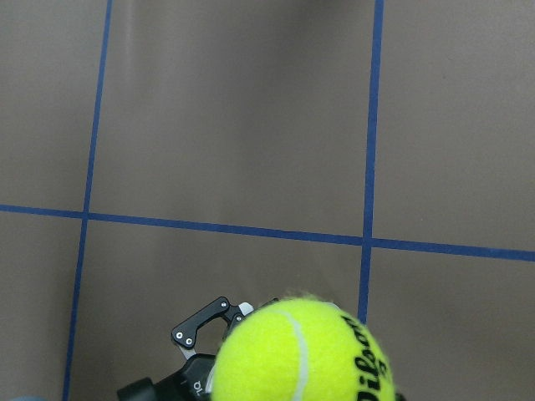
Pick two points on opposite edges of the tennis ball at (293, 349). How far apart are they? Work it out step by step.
True size ≈ 6.4 cm
Endpoints: (220, 349), (379, 349)
Size in the image = 379 − 220 = 159 px
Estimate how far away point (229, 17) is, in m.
0.51
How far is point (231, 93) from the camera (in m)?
0.50
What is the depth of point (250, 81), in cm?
49.7
